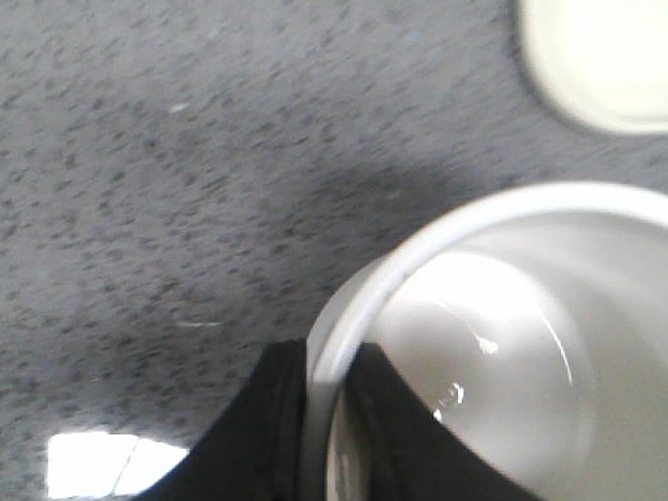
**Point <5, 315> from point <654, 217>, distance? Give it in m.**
approximately 0.172 meters

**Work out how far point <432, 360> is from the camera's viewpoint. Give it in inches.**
approximately 7.1 inches

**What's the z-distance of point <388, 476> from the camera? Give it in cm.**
approximately 7.6 centimeters

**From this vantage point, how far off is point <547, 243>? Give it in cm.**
approximately 15.0 centimeters

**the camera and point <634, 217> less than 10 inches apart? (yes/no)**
yes

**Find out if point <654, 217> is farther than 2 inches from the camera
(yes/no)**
yes

